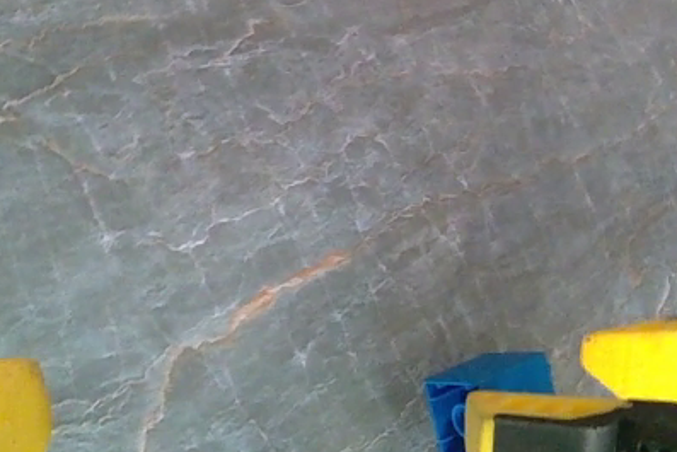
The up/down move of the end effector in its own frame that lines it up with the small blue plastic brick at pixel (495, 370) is 0.117 m down.
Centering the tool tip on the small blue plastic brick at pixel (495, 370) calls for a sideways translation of 0.047 m to the right.
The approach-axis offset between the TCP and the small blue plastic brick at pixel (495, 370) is 0.122 m.
